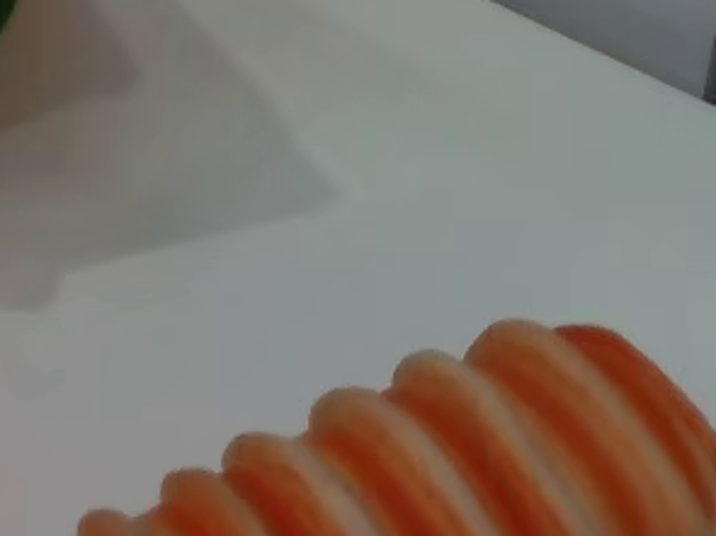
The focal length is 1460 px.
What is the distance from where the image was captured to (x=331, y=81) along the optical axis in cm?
43.3

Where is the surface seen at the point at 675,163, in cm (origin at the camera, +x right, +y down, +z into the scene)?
(8.8, -2.9, 40.3)

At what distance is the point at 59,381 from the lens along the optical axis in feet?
1.102

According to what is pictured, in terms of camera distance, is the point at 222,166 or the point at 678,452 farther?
the point at 222,166

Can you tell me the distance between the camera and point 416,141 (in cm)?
41.0

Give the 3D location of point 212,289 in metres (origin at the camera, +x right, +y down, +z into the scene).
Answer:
(-0.036, 0.005, 0.361)

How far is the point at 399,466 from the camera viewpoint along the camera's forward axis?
0.247 m

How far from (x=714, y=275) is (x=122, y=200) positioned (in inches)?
6.04

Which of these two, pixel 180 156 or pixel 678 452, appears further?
pixel 180 156

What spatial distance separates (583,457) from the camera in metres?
0.256

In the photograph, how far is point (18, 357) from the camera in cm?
34.2

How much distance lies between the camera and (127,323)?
1.152 feet

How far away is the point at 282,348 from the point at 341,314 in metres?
0.018

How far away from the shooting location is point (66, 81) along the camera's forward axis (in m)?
0.428

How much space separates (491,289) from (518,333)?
0.084 m

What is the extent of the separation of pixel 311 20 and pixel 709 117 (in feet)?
0.417

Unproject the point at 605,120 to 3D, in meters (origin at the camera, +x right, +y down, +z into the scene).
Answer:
(0.071, -0.043, 0.419)

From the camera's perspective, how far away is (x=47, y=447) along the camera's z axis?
321 mm

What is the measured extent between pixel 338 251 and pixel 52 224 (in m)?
0.074

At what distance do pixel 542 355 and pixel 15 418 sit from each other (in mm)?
123
